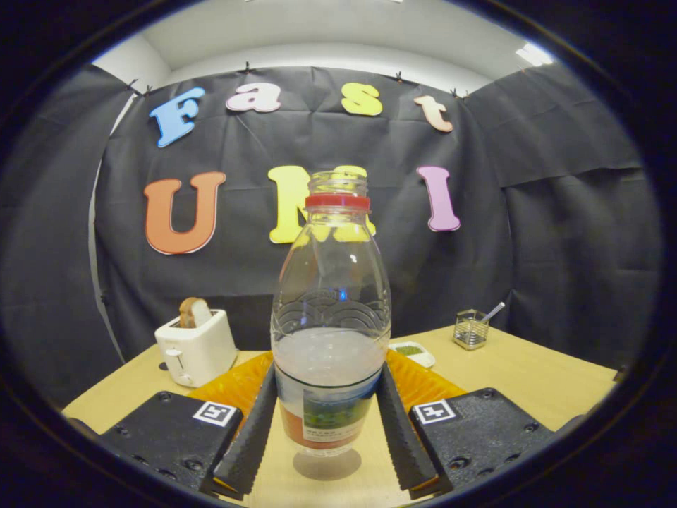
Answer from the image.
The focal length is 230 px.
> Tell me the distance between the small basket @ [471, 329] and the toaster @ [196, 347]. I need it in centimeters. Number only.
66.9
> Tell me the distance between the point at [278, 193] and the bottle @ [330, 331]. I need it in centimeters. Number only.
69.6
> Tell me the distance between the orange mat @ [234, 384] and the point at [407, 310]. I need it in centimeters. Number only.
76.4
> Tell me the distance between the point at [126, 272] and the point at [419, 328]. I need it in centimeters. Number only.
110.0
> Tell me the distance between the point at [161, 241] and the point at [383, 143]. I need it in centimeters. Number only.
92.4
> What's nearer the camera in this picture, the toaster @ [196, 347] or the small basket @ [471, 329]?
toaster
